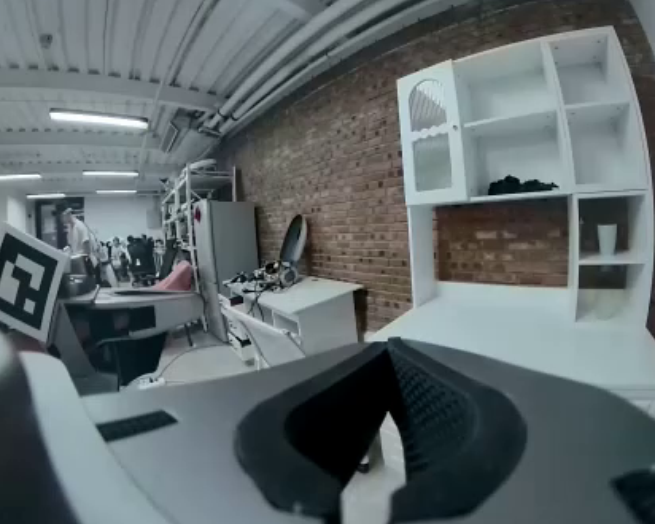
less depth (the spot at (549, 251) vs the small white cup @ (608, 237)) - The small white cup @ (608, 237)
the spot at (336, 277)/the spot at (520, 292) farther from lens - The spot at (336, 277)
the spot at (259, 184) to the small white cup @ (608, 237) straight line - 2.932 m
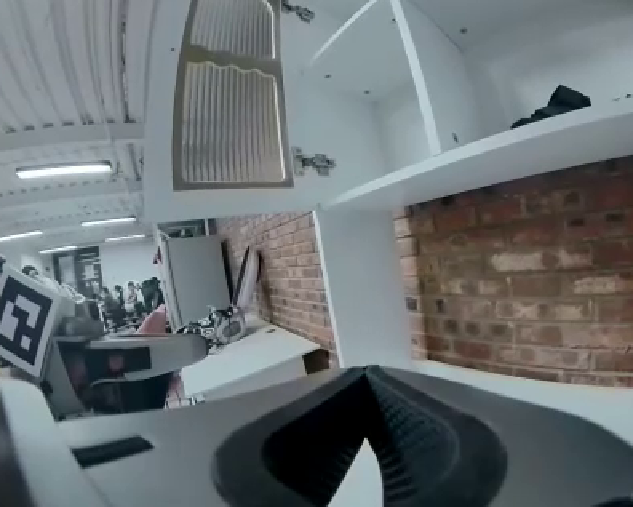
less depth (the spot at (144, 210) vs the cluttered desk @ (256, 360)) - The spot at (144, 210)
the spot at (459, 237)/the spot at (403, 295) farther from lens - The spot at (403, 295)
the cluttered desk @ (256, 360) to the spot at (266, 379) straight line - 0.122 m
